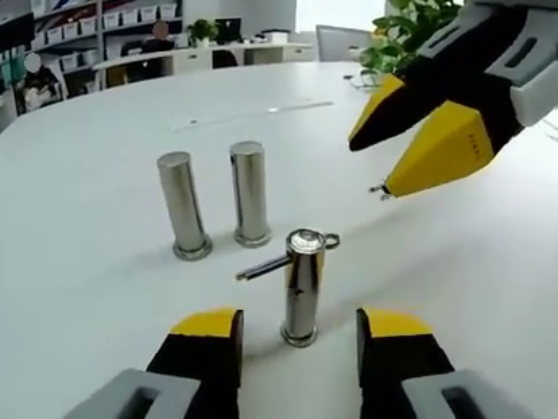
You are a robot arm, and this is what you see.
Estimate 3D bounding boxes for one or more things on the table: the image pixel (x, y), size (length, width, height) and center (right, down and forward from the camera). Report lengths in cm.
silver metal cylinder: [306, 248], [1.5, 1.1, 6.3], [0.9, 3.8, 11.3] cm

